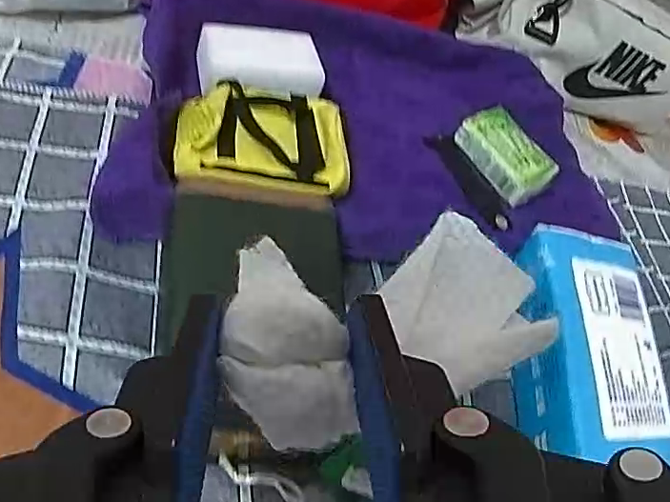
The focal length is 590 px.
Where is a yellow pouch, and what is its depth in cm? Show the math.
Location: (260, 141)
Edge pixels: (173, 127), (346, 147)
Size in the image = sqrt((346 - 173)^2 + (147 - 127)^2) = 174 px
True size: about 10.3 cm
Distance from the camera = focal length * true size / size in the image = 590 * 10.3 / 174 = 34.9 cm
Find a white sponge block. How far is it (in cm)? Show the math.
Location: (260, 60)
Edge pixels: (195, 57), (323, 65)
Size in the image = sqrt((323 - 195)^2 + (65 - 57)^2) = 128 px
True size: about 8.6 cm
Distance from the camera = focal length * true size / size in the image = 590 * 8.6 / 128 = 39.6 cm
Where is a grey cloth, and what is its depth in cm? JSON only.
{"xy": [284, 351], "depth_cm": 11.3}
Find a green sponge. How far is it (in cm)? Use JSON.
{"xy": [508, 155], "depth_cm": 41.3}
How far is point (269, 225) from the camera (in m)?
0.265
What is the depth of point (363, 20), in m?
0.459
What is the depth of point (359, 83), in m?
0.452
